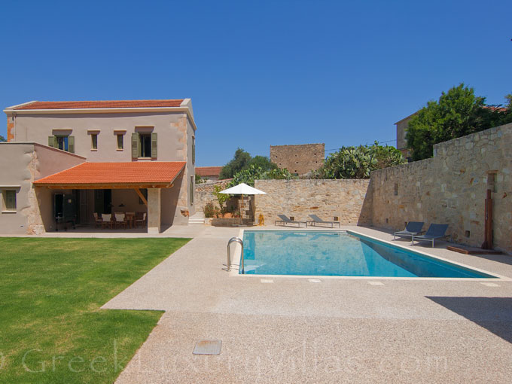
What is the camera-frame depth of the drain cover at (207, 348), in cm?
384.2
